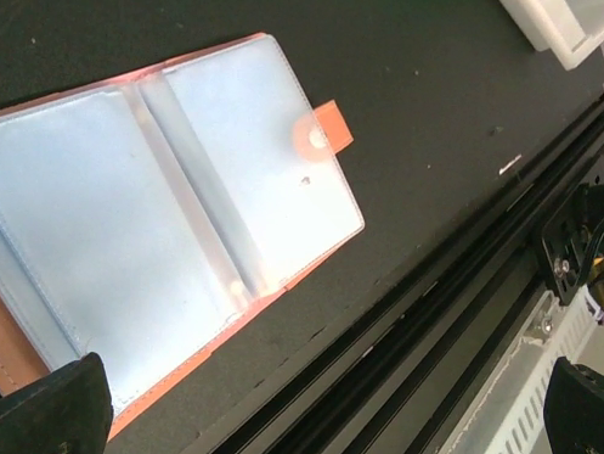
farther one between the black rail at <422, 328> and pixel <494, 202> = pixel <494, 202>
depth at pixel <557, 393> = 8.9 cm
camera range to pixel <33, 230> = 14.1 cm
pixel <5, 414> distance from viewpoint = 7.1 cm
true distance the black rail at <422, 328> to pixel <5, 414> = 23.0 cm
